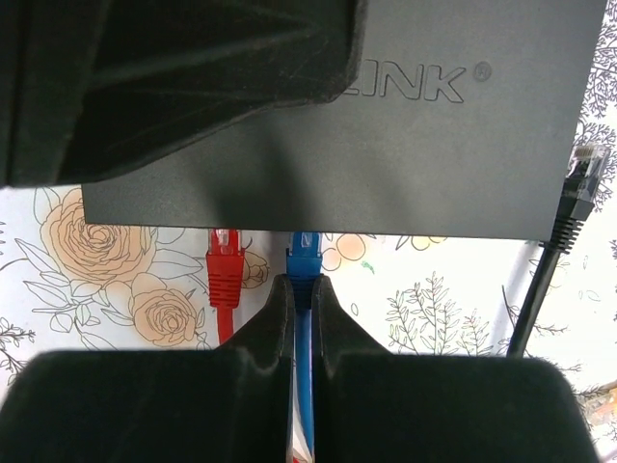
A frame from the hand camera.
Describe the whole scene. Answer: A black gripper holds a blue network cable by its plug, next to a dark, flat device with raised lettering. A red cable's plug is to the left of the blue one, and a black cable with a clear-ended plug lies off to the right. Underneath is a white surface with a floral print.
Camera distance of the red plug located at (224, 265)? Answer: 14.2 centimeters
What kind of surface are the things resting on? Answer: They are on a white surface printed with flowers and leafy sprigs.
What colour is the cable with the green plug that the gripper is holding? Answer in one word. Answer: Blue
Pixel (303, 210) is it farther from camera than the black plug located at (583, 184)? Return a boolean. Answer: False
